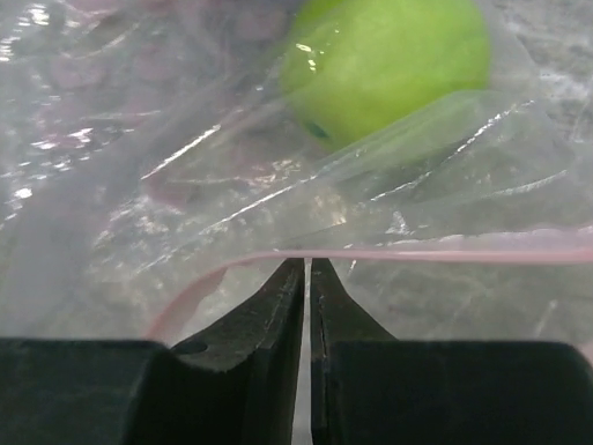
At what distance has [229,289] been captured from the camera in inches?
8.38

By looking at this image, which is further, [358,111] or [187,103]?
[187,103]

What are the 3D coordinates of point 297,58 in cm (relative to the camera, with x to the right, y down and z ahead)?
(0.1, -6.0, 16.4)

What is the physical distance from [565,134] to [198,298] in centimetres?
19.0

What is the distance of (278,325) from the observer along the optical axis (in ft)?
0.295

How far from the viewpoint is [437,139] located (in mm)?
205

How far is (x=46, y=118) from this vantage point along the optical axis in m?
0.236

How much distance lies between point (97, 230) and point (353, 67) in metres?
0.146

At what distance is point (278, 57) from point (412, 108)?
98 millimetres

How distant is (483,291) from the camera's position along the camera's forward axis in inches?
7.88

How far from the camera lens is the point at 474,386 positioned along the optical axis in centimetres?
3.2

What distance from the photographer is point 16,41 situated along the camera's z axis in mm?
246

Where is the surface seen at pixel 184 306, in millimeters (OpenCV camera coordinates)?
(-51, 39, 214)

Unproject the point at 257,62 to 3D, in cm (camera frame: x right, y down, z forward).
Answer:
(-2.0, -8.1, 23.0)

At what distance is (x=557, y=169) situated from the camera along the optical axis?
20.5 centimetres

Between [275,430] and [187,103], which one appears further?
[187,103]

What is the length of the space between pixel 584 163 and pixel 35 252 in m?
0.265

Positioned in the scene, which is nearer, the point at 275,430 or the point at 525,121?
the point at 275,430

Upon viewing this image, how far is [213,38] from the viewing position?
23.5cm

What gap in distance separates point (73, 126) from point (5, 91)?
44mm

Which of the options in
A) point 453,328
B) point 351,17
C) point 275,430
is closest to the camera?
point 275,430

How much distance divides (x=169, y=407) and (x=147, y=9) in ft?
0.817

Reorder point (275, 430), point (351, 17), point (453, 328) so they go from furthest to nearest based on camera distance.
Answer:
point (453, 328), point (351, 17), point (275, 430)
